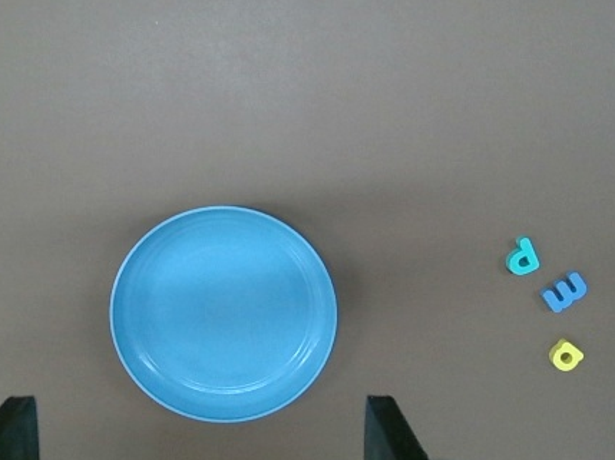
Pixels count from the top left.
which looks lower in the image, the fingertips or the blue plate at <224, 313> the fingertips
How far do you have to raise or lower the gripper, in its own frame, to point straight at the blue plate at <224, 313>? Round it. down by 7 centimeters
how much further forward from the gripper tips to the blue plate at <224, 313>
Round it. 33 centimeters
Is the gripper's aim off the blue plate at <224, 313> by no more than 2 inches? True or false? false
